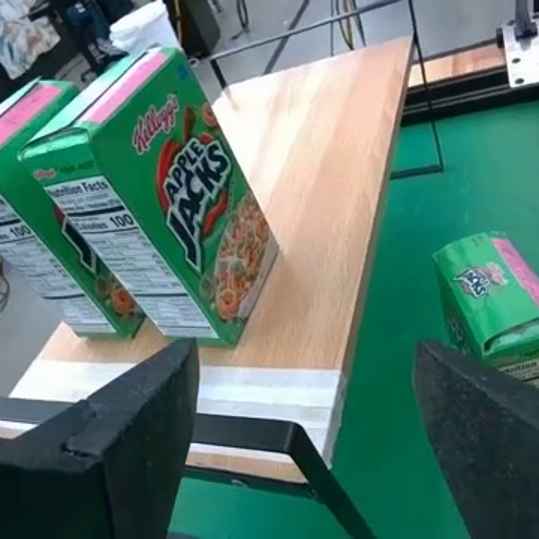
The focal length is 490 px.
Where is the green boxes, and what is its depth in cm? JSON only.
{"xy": [156, 210], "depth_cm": 19.3}
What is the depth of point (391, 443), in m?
0.329
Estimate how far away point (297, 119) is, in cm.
39.8
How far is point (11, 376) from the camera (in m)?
1.997
